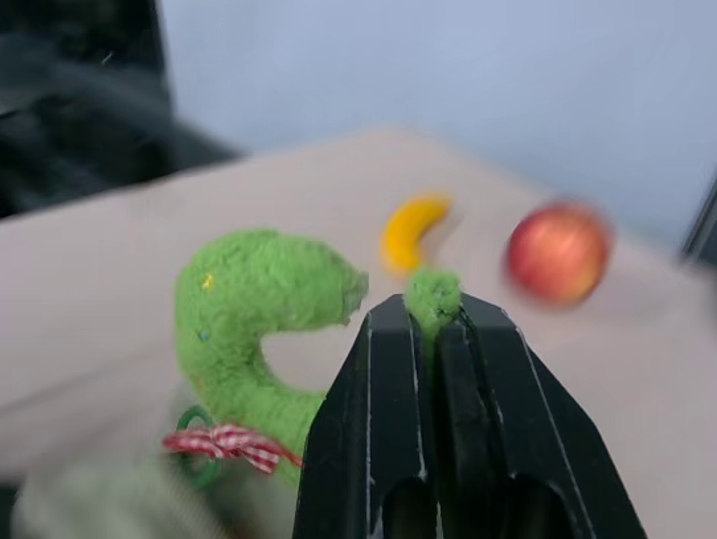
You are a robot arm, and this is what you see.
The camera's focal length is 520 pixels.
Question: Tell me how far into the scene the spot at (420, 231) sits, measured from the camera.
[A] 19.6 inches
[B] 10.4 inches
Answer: [A] 19.6 inches

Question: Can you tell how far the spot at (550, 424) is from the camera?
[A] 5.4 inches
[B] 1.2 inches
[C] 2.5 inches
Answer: [C] 2.5 inches

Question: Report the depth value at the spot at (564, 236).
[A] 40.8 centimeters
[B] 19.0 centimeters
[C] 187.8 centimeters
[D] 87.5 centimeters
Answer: [A] 40.8 centimeters

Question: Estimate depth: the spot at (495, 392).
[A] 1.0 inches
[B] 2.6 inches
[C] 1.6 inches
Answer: [B] 2.6 inches

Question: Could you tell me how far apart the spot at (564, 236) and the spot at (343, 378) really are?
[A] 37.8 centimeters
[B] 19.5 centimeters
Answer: [A] 37.8 centimeters

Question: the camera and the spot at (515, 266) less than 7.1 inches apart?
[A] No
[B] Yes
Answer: [A] No

